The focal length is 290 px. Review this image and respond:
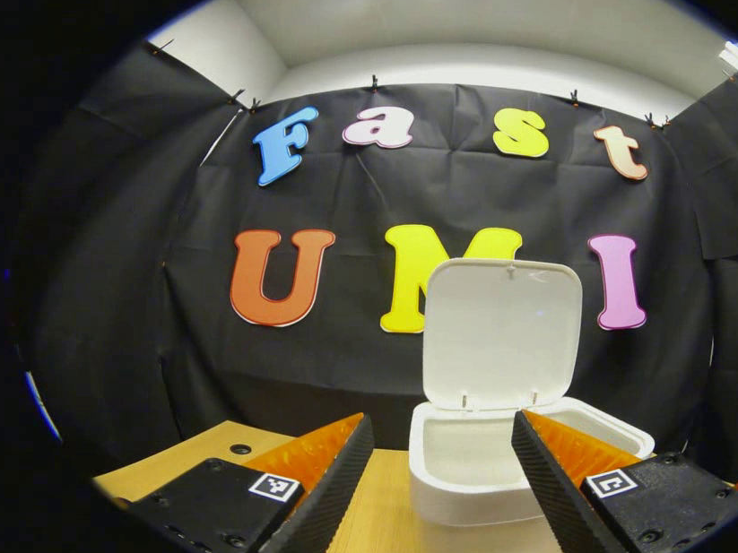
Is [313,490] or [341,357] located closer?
[313,490]

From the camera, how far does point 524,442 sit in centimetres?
9.9

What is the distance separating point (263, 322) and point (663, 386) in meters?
1.08

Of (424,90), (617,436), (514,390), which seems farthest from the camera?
(424,90)

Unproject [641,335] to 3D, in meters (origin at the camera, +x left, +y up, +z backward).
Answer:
(-0.693, -0.168, -0.475)

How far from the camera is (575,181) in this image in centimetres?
65.1

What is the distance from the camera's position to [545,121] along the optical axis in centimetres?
71.6

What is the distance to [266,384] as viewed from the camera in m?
0.65

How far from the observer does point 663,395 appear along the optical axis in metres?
0.38

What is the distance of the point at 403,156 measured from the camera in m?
0.74

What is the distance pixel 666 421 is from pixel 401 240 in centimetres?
94.6

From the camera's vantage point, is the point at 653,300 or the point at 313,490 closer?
the point at 313,490

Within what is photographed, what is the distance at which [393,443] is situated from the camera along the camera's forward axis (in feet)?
1.88

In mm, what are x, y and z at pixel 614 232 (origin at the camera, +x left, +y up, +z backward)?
(-659, 159, -567)

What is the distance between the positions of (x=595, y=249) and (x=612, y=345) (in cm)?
29.8

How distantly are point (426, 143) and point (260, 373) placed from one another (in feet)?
2.73

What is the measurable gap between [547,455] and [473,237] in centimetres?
64.1

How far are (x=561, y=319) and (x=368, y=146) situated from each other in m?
0.74

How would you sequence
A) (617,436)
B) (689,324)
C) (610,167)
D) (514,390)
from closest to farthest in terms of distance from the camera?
(617,436) < (514,390) < (689,324) < (610,167)

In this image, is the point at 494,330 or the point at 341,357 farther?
the point at 341,357

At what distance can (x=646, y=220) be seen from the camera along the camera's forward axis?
1.676 feet

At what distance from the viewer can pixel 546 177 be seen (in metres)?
0.68

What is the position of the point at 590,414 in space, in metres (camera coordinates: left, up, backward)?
(-0.221, -0.166, -0.198)
